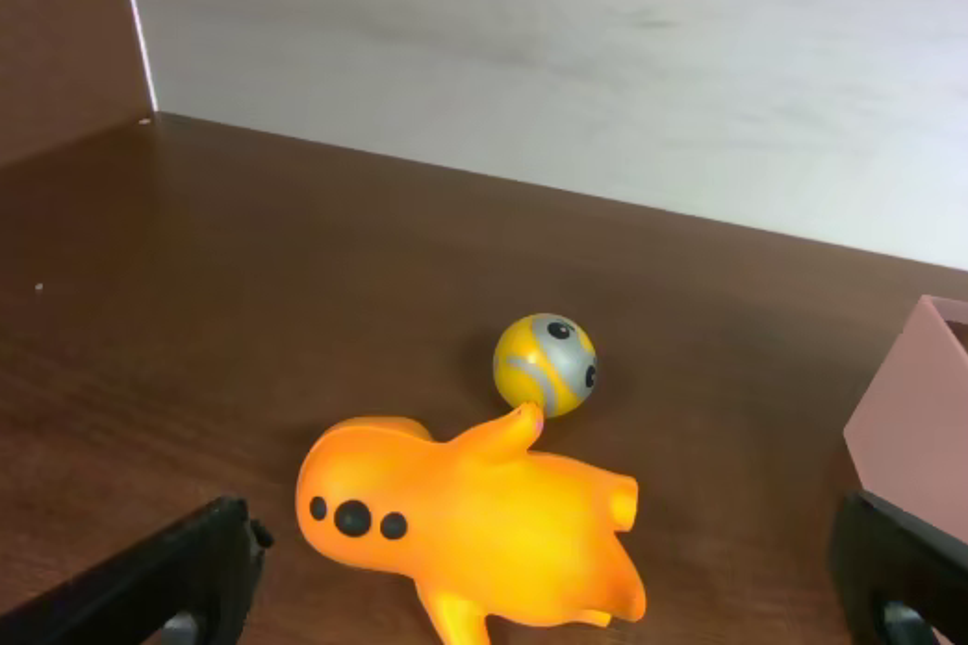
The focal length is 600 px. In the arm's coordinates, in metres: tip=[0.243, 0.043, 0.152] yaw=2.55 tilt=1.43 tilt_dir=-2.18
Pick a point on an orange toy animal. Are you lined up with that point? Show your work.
Orange toy animal: at (479, 516)
Spot straight below the gripper: below the picture
Offset right in the picture: about -0.011 m
Offset up in the picture: about 0.077 m
Picture right, in the arm's axes = (cos(yaw), sin(yaw)) = (cos(2.55), sin(2.55)) = (-0.830, 0.558)
Picture up, in the arm's axes = (-sin(yaw), cos(yaw)) = (-0.558, -0.830)
Move = offset right * picture right + offset up * picture up = -0.011 * (-0.830, 0.558) + 0.077 * (-0.558, -0.830) = (-0.034, -0.070) m
Goal = tip + move = (0.243, 0.043) + (-0.034, -0.070) = (0.209, -0.027) m
Length of the move = sqrt((-0.034)^2 + (-0.070)^2) = 0.078 m
Lined up (within 0.02 m)? 0.078 >= 0.02, so no
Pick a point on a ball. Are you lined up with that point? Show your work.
Ball: at (544, 356)
Spot straight below the gripper: below the picture
Offset right in the picture: about 0.012 m
Offset up in the picture: about 0.181 m
Picture right, in the arm's axes = (cos(yaw), sin(yaw)) = (cos(2.55), sin(2.55)) = (-0.830, 0.558)
Picture up, in the arm's axes = (-sin(yaw), cos(yaw)) = (-0.558, -0.830)
Move = offset right * picture right + offset up * picture up = 0.012 * (-0.830, 0.558) + 0.181 * (-0.558, -0.830) = (-0.111, -0.144) m
Goal = tip + move = (0.243, 0.043) + (-0.111, -0.144) = (0.132, -0.101) m
Length of the move = sqrt((-0.111)^2 + (-0.144)^2) = 0.182 m
Lined up (within 0.02 m)? 0.182 >= 0.02, so no
